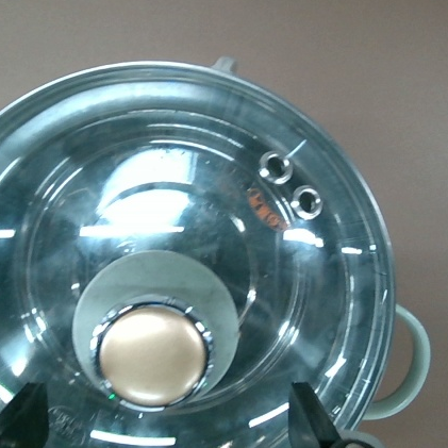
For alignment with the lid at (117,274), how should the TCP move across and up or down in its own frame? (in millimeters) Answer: Left 21 millimeters, then up 46 millimeters.
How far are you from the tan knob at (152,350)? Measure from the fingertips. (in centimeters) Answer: 2.9 centimeters.
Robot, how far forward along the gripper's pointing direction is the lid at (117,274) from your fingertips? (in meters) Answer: 0.006 meters.
